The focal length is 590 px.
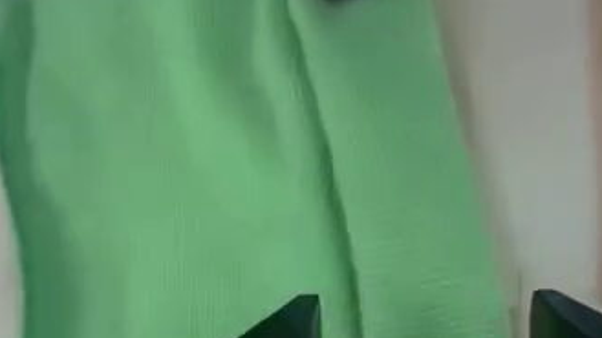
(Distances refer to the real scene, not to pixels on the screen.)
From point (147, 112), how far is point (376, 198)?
0.086 meters

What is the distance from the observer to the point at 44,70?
221 mm

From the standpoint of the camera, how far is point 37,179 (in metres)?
0.211

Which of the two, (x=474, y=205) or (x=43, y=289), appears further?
(x=43, y=289)

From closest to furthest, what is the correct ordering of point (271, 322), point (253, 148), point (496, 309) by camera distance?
point (271, 322), point (496, 309), point (253, 148)

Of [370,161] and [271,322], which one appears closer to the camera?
[271,322]

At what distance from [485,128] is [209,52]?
0.301 ft

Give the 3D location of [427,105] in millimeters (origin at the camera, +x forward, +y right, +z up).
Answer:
(169, 36, 18)

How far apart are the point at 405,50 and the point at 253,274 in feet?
0.263

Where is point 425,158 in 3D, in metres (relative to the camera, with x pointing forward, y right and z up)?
(0.165, 0.035, 0.003)

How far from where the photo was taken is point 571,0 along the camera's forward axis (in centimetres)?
16.6

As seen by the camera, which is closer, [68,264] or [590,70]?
[590,70]

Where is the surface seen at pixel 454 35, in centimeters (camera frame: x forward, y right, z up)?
(17.6, 4.6, 4.0)

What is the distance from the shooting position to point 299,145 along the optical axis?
0.180 meters

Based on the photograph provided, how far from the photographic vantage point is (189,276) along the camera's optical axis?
0.187 meters

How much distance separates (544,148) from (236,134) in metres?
0.092

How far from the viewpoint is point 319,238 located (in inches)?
6.76

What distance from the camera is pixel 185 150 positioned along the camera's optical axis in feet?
0.645

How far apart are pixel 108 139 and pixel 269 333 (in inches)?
5.49

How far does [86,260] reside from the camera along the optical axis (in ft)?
0.656

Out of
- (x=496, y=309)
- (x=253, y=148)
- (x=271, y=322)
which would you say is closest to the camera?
(x=271, y=322)

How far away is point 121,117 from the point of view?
8.18 inches

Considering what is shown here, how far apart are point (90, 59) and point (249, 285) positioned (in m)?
0.100
